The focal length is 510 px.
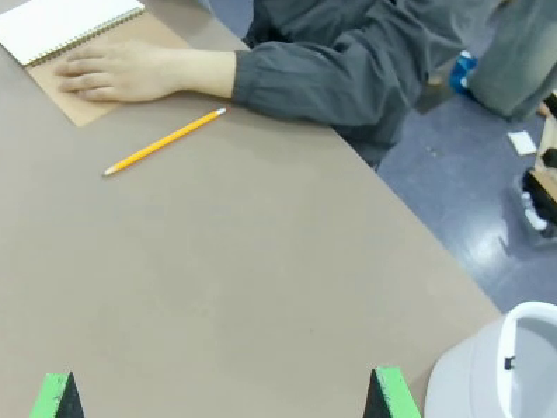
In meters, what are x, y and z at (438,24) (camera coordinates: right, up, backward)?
(0.206, 0.235, -0.599)

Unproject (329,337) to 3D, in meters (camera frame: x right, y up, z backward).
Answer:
(0.053, -0.130, -0.508)

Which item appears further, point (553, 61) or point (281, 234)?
point (553, 61)

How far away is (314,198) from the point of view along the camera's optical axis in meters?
0.595

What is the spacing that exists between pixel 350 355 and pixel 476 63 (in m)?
2.017

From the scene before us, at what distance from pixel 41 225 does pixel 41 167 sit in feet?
0.256

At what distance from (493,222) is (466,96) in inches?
27.12

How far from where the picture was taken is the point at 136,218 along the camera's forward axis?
53.5cm

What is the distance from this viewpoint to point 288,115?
2.083 feet

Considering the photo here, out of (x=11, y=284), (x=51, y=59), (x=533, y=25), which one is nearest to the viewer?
(x=11, y=284)

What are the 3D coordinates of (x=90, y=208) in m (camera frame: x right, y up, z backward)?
(-0.205, 0.002, -0.530)

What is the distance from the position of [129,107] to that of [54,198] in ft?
0.521

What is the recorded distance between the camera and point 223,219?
1.823 feet

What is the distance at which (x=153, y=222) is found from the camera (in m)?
0.536

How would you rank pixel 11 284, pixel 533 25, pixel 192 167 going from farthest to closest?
pixel 533 25 → pixel 192 167 → pixel 11 284

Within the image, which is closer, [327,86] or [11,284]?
[11,284]

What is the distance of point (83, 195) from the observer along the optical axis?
1.759 ft

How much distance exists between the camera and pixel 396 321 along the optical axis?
532 mm

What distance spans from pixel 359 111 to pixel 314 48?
9.7cm

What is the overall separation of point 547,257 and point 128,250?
70.71 inches

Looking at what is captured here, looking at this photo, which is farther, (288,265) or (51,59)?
(51,59)

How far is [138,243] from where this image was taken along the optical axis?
519 millimetres

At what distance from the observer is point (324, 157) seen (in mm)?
631
